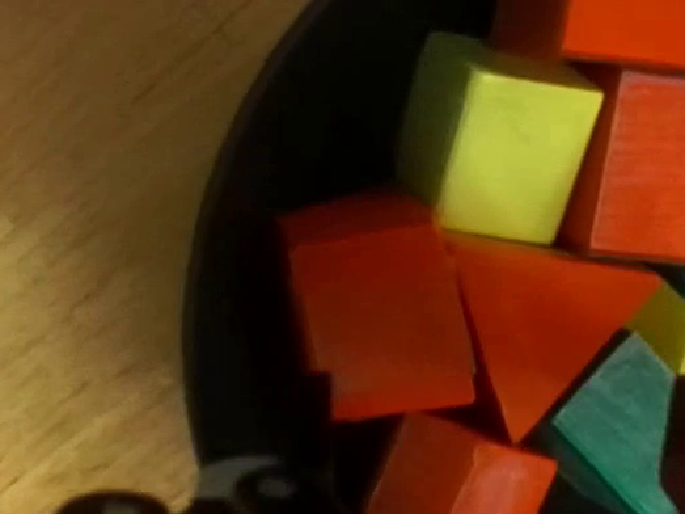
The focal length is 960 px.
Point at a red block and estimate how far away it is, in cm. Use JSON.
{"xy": [651, 176], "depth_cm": 17.8}
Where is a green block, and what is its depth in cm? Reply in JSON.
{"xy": [500, 110], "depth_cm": 17.2}
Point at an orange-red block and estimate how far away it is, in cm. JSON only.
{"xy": [453, 506], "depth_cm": 18.2}
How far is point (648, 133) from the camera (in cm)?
17.6
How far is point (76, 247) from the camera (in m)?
0.220
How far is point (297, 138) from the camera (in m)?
0.196
